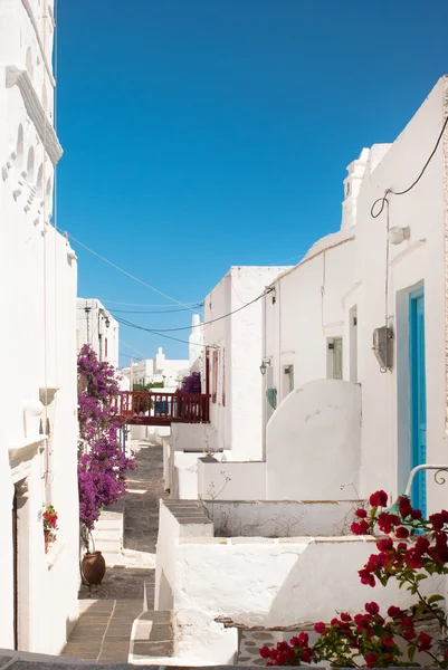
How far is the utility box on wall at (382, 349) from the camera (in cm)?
583.2
